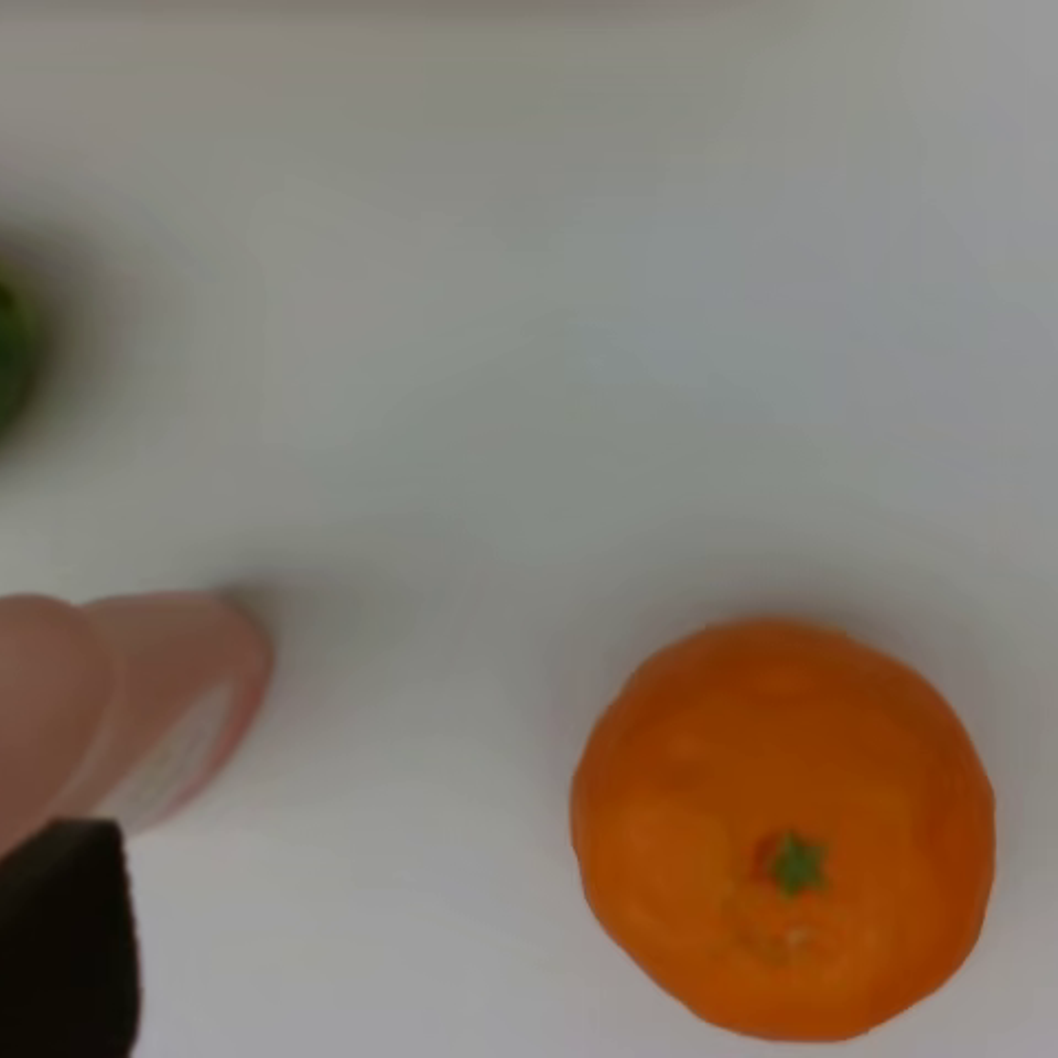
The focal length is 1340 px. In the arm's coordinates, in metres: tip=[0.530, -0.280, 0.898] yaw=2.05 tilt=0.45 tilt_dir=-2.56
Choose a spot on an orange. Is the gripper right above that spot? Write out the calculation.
Orange: pixel (781, 814)
Spot straight below the gripper: (594, 727)
Offset right in the image ≈ 0.031 m
Offset up in the image ≈ -0.012 m
Image right, in the arm's axes = (cos(yaw), sin(yaw)) = (cos(2.05), sin(2.05)) = (-0.461, 0.887)
Image up, in the arm's axes = (-sin(yaw), cos(yaw)) = (-0.887, -0.461)
Move = offset right * image right + offset up * image up = 0.031 * (-0.461, 0.887) + (-0.012) * (-0.887, -0.461) = (-0.004, 0.033) m
Goal = tip + move = (0.530, -0.280) + (-0.004, 0.033) = (0.526, -0.247) m
Length of the move = sqrt((-0.004)^2 + 0.033^2) = 0.033 m
Lined up (within 0.02 m)? 0.033 >= 0.02, so no
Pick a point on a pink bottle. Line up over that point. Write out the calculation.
Pink bottle: pixel (31, 710)
Spot straight below the gripper: (594, 727)
Offset right in the image ≈ -0.082 m
Offset up in the image ≈ 0.008 m
Image right, in the arm's axes = (cos(yaw), sin(yaw)) = (cos(2.05), sin(2.05)) = (-0.461, 0.887)
Image up, in the arm's axes = (-sin(yaw), cos(yaw)) = (-0.887, -0.461)
Move = offset right * image right + offset up * image up = -0.082 * (-0.461, 0.887) + 0.008 * (-0.887, -0.461) = (0.031, -0.076) m
Goal = tip + move = (0.530, -0.280) + (0.031, -0.076) = (0.561, -0.356) m
Length of the move = sqrt(0.031^2 + (-0.076)^2) = 0.082 m
Lined up to begin with (within 0.02 m)? 0.082 >= 0.02, so no
